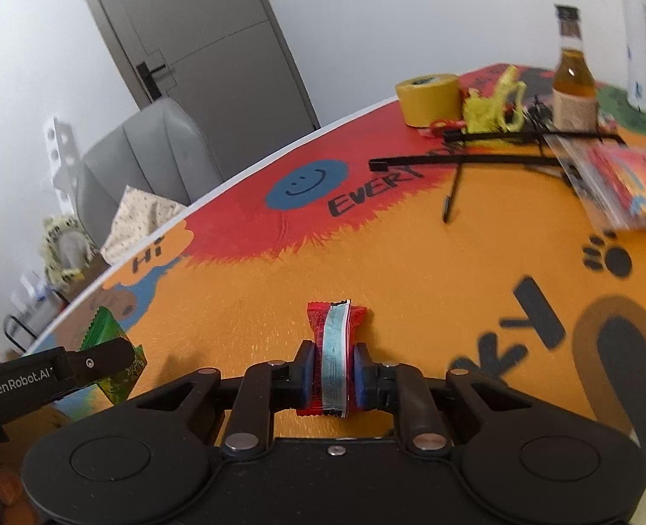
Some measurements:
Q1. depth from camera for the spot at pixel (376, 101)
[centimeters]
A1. Roughly 114.8 centimetres.

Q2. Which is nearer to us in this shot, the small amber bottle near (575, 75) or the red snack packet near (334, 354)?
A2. The red snack packet.

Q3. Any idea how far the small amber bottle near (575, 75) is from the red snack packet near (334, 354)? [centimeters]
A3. Roughly 32.9 centimetres.

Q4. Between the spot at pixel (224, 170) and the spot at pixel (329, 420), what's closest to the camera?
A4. The spot at pixel (329, 420).

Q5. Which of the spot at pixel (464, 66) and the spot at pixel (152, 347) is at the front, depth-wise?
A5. The spot at pixel (152, 347).

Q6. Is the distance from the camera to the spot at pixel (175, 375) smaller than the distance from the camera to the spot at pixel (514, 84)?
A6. Yes.

